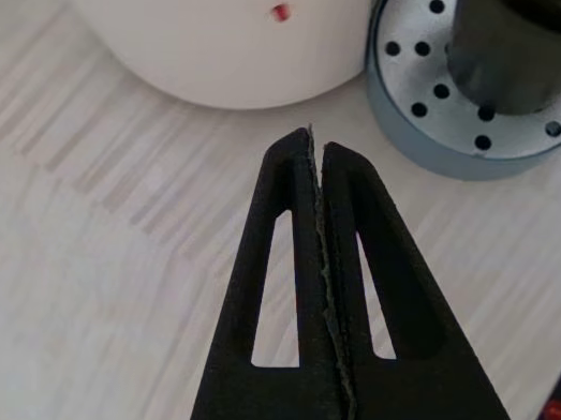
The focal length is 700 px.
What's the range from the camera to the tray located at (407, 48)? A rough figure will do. approx. 35 cm
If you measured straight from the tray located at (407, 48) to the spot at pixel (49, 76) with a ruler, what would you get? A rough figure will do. approx. 21 cm
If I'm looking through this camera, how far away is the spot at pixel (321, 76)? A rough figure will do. approx. 35 cm
